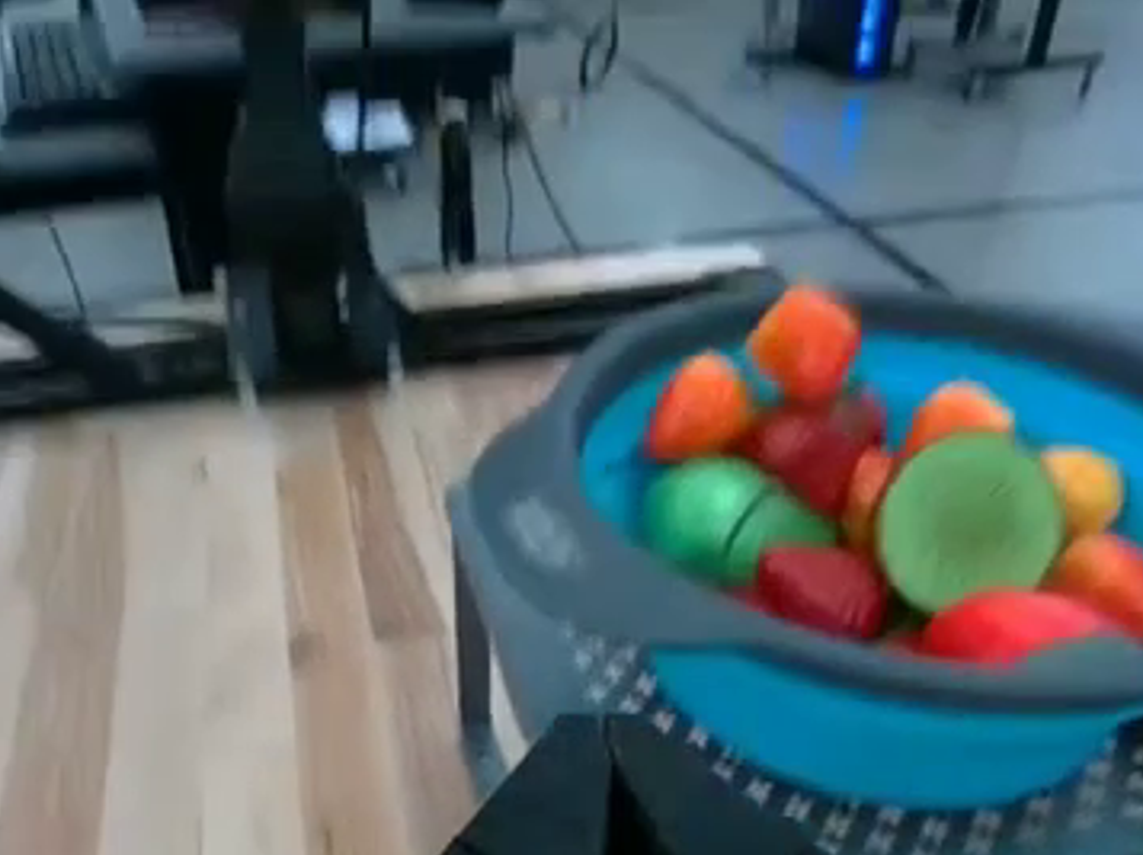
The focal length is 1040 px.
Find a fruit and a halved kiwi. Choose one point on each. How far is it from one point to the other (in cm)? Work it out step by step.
Fruit: pixel (705, 411), depth ≈ 31.1 cm
Halved kiwi: pixel (968, 529), depth ≈ 27.6 cm
Gap across the image ≈ 7.3 cm
Depth gap = 31.1 − 27.6 = 3.5 cm
Distance = √(gap across the image² + depth gap²) = √(7.3² + 3.5²) = 8.1 cm
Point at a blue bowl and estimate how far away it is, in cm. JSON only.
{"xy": [898, 731], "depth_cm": 23.5}
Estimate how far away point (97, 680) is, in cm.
52.9
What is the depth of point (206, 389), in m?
0.76
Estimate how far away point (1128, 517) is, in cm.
31.0
